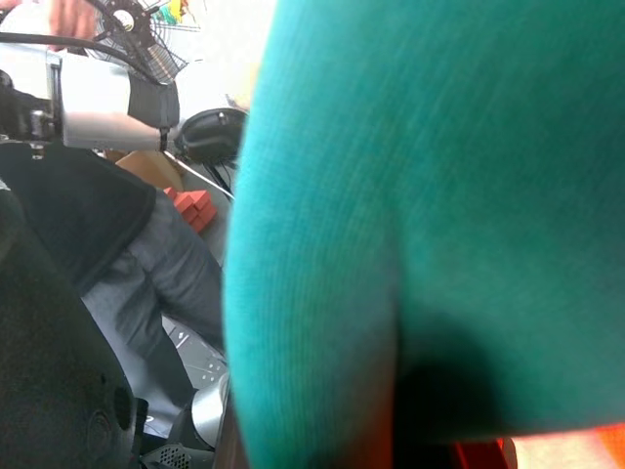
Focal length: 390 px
1. Estimate how far the point at (613, 123) lies from the point at (556, 108) in the physical scene.
0.3 in
2. Estimate how far from the lens the point at (265, 116) is.
Roughly 2.0 in from the viewpoint.
3. Estimate the distance between the camera and the point at (241, 181).
Its depth is about 2.2 in.
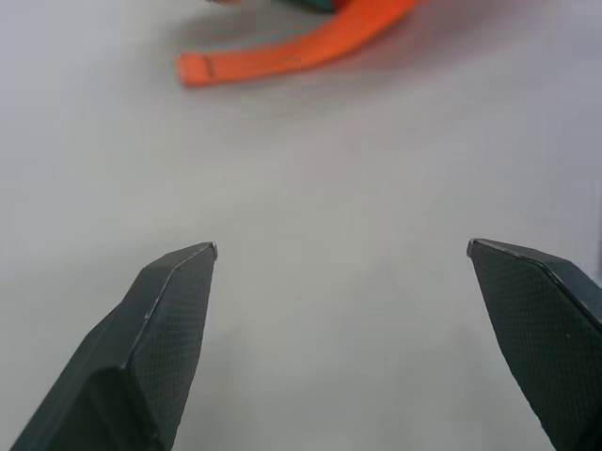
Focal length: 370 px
4. Estimate how far the point at (228, 86) lies from the point at (519, 254) in the physical scene.
6.1 in
5. Estimate how far from the lens the point at (98, 330) is.
Roughly 2.4 in from the viewpoint.
6. Estimate the distance between the camera and the point at (181, 337).
Its depth is about 2.9 in.
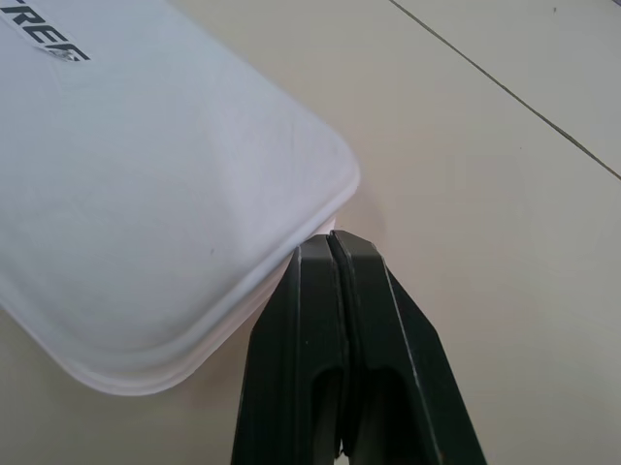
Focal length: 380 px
7. Estimate how far the point at (75, 200) lies from the point at (119, 309) in the physical scene.
1.2 in
8. Estimate how far from the lens the point at (514, 103) is.
Roughly 7.8 in from the viewpoint.
9. Estimate the distance between the camera and the point at (308, 225).
Its depth is about 3.8 in.
